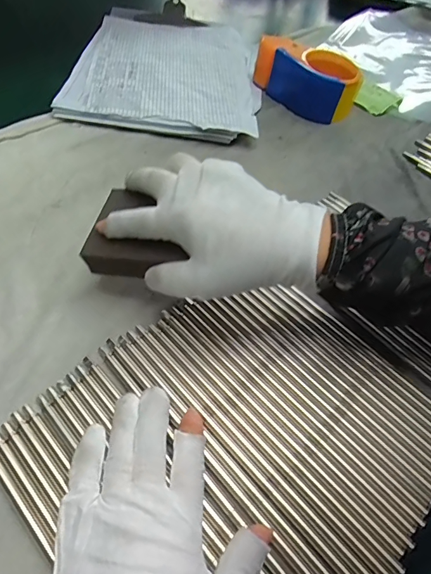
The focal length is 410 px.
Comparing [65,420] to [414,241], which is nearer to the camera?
[414,241]

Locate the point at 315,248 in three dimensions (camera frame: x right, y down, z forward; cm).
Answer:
(5.8, -2.3, 23.5)

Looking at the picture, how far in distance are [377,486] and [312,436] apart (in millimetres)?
51

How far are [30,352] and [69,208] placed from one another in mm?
157

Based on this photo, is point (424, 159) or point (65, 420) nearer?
point (65, 420)

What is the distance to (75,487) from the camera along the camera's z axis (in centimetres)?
23.3

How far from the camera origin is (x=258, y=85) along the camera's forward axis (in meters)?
0.58

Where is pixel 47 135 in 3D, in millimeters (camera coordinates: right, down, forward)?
(-196, -176, 471)

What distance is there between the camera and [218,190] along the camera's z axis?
10.18 inches

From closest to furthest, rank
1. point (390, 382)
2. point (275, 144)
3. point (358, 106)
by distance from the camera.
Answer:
point (390, 382) < point (275, 144) < point (358, 106)

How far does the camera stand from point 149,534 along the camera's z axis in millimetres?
213

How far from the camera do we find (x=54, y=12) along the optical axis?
1.15 meters

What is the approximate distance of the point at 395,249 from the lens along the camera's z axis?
0.24 meters

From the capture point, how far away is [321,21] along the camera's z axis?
94.2 centimetres

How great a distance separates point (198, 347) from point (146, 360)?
0.04 m

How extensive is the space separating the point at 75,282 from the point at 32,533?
0.18m

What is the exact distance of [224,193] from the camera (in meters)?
0.26

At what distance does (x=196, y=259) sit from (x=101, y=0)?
114.9cm

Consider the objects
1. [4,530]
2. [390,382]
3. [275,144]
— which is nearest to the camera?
[4,530]

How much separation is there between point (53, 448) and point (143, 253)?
0.457ft

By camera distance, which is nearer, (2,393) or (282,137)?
(2,393)

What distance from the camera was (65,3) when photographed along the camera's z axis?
111.9cm

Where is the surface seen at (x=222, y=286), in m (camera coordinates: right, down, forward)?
(0.004, 0.000, 0.247)
